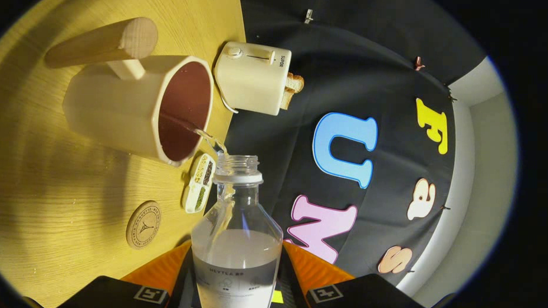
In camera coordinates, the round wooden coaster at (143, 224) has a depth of 20.1 centimetres.
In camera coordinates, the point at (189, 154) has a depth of 11.5 centimetres.
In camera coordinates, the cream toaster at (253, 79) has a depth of 37.9 centimetres.
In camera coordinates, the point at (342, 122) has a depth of 78.9 centimetres.
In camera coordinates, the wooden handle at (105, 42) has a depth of 3.5 centimetres.
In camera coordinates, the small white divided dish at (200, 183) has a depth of 39.2 centimetres.
